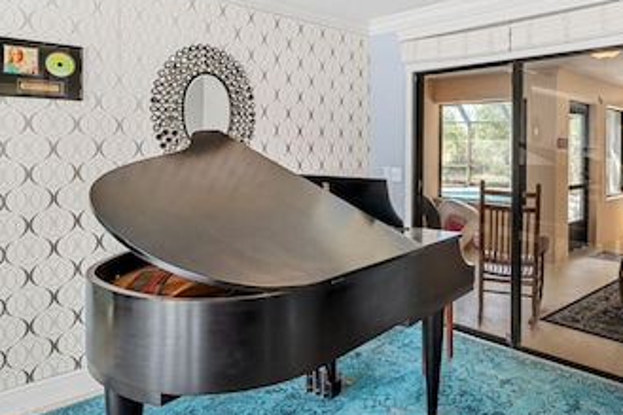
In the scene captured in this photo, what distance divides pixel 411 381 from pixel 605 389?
1099 millimetres

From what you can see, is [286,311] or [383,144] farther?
[383,144]

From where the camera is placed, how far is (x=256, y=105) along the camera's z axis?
3.72m

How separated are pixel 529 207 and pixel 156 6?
274 cm

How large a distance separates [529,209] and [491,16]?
1.38 meters

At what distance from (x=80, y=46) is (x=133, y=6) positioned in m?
0.39

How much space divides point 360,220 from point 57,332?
2.01 meters

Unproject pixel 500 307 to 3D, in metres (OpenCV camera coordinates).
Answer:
(1.42, 0.74, 3.70)

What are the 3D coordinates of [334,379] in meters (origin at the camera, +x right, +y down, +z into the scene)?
(0.16, 0.92, 2.94)

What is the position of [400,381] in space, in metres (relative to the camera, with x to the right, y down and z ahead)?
(0.55, 1.00, 3.08)

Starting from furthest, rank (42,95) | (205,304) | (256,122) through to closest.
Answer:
(256,122)
(42,95)
(205,304)

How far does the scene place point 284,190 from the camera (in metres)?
2.08

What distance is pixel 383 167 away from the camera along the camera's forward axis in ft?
14.2

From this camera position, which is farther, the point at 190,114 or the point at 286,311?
the point at 190,114

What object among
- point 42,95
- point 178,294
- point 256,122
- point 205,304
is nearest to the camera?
point 205,304

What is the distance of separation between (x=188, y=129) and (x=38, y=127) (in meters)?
0.80

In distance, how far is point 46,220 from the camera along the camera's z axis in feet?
10.1

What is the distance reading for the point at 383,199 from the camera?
2.93 meters

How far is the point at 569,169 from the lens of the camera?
10.0 ft

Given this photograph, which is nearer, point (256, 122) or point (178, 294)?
point (178, 294)

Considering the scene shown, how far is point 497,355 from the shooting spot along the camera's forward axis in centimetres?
334

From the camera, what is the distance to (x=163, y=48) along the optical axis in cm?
330

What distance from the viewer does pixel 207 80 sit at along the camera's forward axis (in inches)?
137
